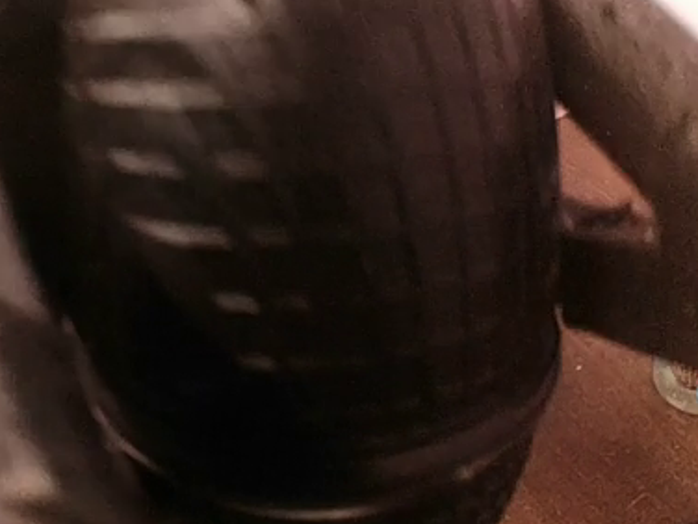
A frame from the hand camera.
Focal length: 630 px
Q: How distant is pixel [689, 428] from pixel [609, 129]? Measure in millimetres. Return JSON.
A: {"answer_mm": 449}
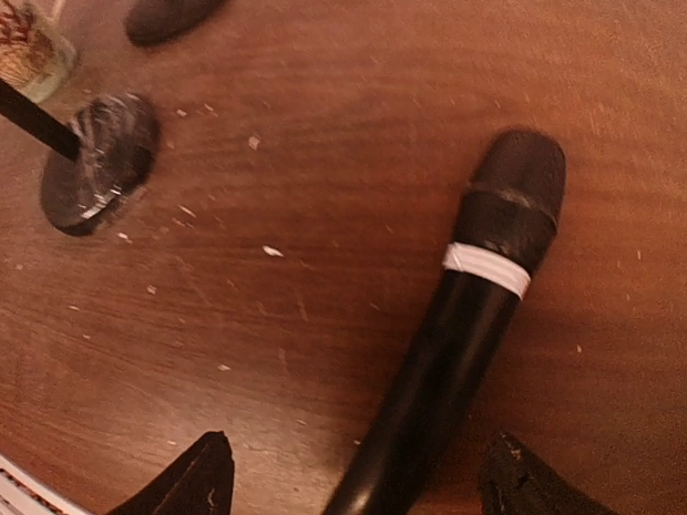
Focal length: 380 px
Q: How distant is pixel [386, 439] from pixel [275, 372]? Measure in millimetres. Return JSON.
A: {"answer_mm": 65}
